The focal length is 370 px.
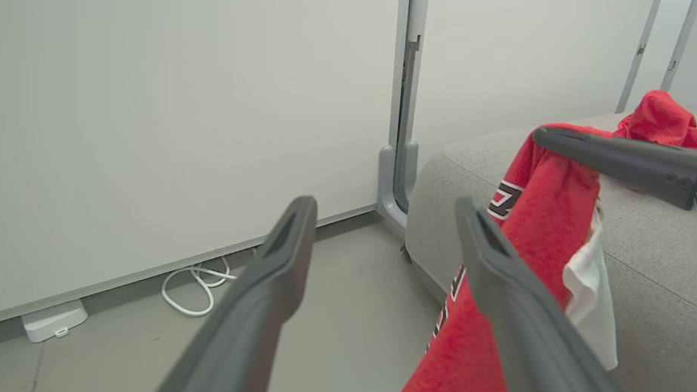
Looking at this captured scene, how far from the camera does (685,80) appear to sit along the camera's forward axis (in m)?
1.17

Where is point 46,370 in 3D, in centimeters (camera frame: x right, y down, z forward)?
(-50.3, 29.2, 66.5)

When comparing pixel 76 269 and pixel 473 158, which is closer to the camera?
pixel 473 158

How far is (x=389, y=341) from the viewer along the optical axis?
69.8cm

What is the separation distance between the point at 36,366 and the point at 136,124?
0.45 m

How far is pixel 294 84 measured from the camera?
734 mm

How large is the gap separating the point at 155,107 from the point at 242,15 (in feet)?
0.70

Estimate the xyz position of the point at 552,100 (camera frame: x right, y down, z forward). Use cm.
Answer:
(69.3, -32.6, 114.8)

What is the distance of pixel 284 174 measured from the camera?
81.6 cm

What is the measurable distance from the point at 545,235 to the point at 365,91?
68.6cm

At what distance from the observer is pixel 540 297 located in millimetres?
62

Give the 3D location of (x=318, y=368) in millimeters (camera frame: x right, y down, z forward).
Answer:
(-50, 299, 655)

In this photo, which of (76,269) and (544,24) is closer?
(76,269)

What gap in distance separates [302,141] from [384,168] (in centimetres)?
24.1

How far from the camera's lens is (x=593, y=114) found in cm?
130.1

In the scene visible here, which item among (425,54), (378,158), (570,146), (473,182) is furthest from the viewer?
(378,158)

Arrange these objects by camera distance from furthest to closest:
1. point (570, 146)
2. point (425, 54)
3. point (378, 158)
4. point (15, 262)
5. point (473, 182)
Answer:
1. point (378, 158)
2. point (425, 54)
3. point (15, 262)
4. point (473, 182)
5. point (570, 146)

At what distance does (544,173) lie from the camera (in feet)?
0.60

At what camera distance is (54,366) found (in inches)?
26.42

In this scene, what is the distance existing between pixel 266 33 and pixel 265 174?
0.916ft

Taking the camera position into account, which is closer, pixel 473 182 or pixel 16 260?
pixel 473 182

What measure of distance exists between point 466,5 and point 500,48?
0.18 metres

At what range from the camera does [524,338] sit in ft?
0.20
